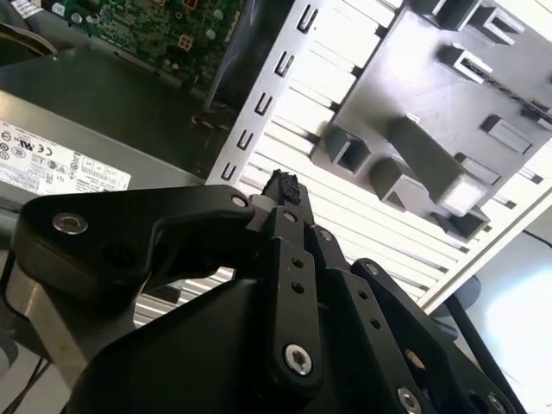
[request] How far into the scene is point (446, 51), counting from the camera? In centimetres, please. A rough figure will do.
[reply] 31
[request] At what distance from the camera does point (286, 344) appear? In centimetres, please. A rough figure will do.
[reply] 6
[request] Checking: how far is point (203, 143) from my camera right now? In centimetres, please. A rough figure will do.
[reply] 25
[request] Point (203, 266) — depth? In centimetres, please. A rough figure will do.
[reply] 10
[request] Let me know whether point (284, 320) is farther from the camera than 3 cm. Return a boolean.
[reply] true
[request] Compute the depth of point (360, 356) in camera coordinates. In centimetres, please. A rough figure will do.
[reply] 7
